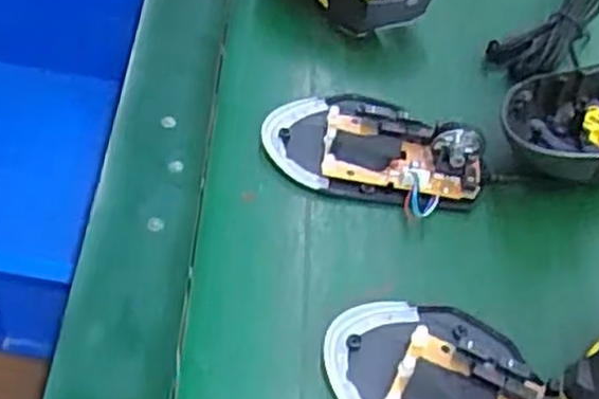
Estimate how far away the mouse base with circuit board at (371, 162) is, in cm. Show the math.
Opposite edges: (261, 126), (484, 177)
True span ≈ 11.6 cm
Span in the image = √((484 - 261)² + (177 - 126)²) = 229 px
Focal length ≈ 810 px
Depth = focal length × true span / span in the image = 810 × 11.6 / 229 = 41.0 cm
